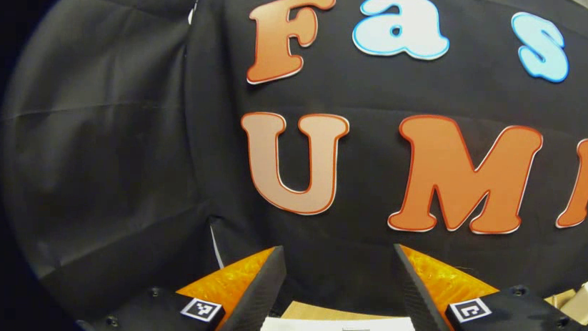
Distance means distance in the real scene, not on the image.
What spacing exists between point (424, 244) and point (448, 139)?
30.2 centimetres

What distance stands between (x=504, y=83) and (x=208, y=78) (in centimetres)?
88.6

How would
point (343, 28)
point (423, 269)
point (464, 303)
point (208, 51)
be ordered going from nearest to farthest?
point (464, 303) < point (423, 269) < point (343, 28) < point (208, 51)

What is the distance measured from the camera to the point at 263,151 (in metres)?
0.653

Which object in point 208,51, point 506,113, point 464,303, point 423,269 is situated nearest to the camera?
point 464,303

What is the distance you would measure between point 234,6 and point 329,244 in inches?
37.53

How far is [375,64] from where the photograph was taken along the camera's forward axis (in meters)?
0.456

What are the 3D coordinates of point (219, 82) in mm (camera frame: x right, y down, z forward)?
(-266, -314, 712)

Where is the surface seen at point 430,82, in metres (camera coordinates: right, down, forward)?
(0.295, -0.211, 0.408)

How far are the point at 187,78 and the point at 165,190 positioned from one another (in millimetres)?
445

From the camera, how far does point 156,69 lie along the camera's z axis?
1.977 ft

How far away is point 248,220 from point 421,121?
66.8 centimetres

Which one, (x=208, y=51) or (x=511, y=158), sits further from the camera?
(x=208, y=51)

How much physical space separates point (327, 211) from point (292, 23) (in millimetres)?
596

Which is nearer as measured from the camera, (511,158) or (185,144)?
(511,158)

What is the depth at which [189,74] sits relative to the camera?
719 millimetres

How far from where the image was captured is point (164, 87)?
2.119 ft

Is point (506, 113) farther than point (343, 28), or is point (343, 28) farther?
point (343, 28)

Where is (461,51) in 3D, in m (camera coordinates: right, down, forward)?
(0.371, -0.301, 0.358)

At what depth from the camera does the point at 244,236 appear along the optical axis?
82.6 cm

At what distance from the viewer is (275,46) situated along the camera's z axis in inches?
22.11

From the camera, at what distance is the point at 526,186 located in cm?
33.2

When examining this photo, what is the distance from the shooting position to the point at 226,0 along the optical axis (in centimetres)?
62.6
